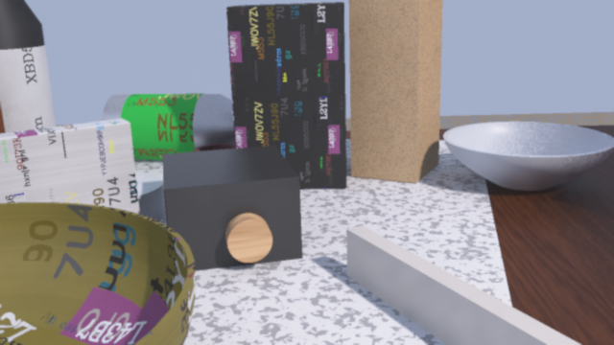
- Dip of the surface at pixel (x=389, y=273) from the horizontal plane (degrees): 90 deg
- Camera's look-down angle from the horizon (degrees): 16 deg
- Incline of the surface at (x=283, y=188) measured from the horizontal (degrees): 90 deg
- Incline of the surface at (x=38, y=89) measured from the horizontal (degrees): 90 deg
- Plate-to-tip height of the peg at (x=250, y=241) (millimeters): 10 mm
